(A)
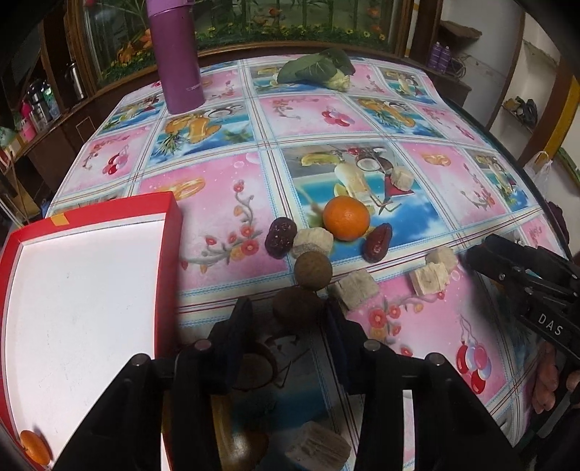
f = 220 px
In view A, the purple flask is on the left.
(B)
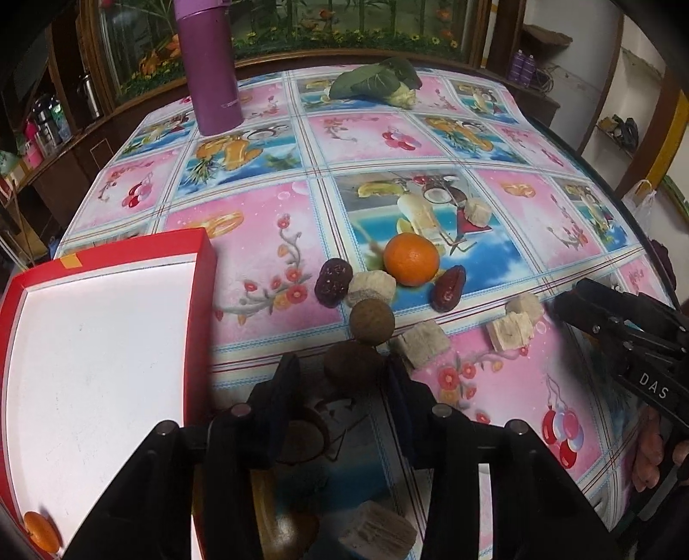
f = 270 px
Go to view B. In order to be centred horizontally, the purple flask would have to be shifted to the right.
